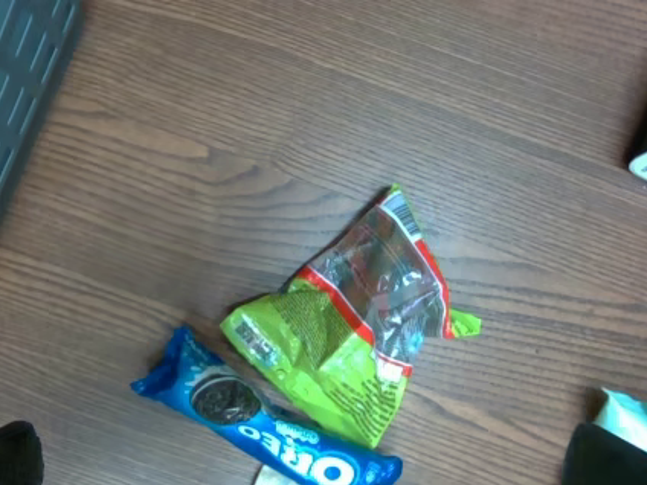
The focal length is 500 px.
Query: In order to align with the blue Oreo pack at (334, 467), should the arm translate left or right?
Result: Should be right.
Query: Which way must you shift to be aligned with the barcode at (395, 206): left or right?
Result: Right!
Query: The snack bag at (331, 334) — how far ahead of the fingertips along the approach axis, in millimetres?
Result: The snack bag at (331, 334) is 221 millimetres ahead.
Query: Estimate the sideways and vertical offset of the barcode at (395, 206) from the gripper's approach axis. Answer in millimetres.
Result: To line the gripper up with the barcode at (395, 206) in its own frame, it should move 71 millimetres right and 38 millimetres down.
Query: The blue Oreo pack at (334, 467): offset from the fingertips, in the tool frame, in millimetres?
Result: Go 28 millimetres right, 197 millimetres down and 178 millimetres forward.
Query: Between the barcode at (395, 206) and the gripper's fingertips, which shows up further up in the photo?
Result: The barcode at (395, 206) is further up in the photo.
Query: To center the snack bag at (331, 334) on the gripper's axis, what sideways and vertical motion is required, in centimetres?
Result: To line the gripper up with the snack bag at (331, 334) in its own frame, it should move 2.6 centimetres right and 11.6 centimetres down.
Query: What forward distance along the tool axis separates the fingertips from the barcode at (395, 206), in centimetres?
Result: 26.6 centimetres more.
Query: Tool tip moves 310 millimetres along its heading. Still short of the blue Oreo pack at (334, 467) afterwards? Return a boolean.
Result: false
